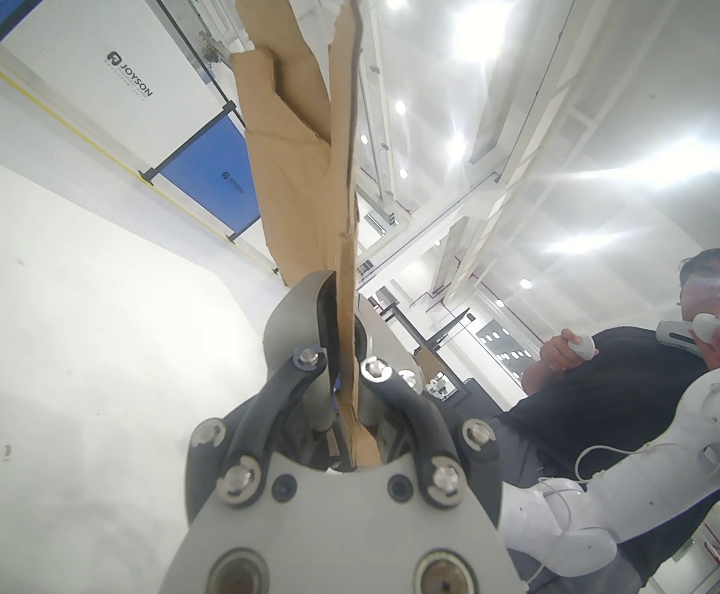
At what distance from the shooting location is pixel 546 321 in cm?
624.4

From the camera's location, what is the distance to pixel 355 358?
0.107 m

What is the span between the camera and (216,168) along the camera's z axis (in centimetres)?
291.5

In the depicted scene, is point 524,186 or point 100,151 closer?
point 100,151

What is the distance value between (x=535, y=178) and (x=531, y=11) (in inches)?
101.42

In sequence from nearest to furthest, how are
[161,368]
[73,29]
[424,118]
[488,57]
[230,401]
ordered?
[161,368]
[230,401]
[73,29]
[488,57]
[424,118]

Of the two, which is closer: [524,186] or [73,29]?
[73,29]

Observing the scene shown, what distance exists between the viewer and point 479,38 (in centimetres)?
350.8

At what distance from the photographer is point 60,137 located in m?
1.696

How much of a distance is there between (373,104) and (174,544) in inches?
232.50

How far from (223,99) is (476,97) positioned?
3.707 m

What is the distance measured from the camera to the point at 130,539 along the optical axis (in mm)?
181

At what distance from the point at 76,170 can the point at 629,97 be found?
19.809ft

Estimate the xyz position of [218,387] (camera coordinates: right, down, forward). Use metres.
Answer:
(-0.219, 0.140, 0.411)

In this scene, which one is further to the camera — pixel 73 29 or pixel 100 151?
pixel 100 151

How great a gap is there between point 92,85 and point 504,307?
7954mm

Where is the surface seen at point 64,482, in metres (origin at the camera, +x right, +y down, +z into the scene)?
(-0.213, 0.134, 0.168)

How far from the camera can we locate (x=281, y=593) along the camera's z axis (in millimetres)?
43

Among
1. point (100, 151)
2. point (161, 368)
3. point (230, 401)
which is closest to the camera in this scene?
point (161, 368)

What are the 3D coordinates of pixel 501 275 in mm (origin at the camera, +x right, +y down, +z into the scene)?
(3408, -517, 6714)

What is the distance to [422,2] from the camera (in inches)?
136.03

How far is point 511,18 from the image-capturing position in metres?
3.217

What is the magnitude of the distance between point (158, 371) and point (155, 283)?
0.654ft
